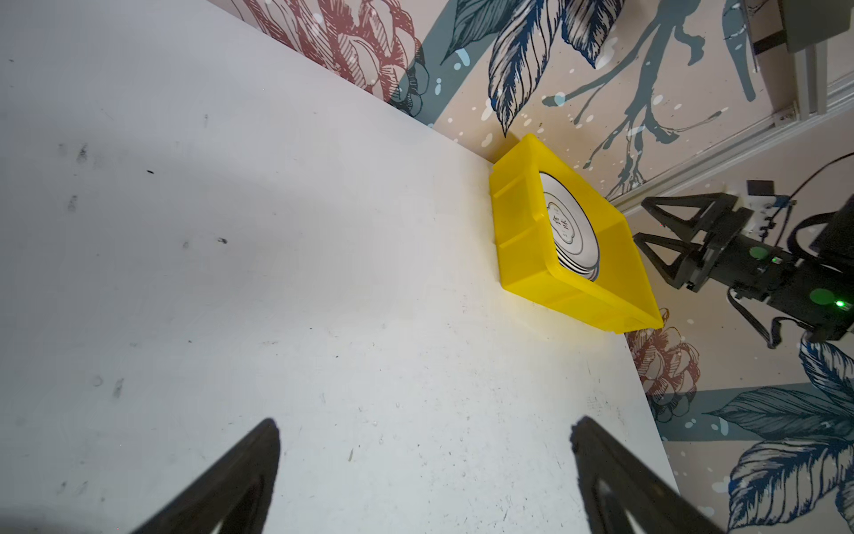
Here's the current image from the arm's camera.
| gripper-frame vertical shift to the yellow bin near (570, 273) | down by 104 millimetres |
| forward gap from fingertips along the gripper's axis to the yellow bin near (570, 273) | 283 millimetres |
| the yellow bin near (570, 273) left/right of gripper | right |
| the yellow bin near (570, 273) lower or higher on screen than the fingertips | higher |
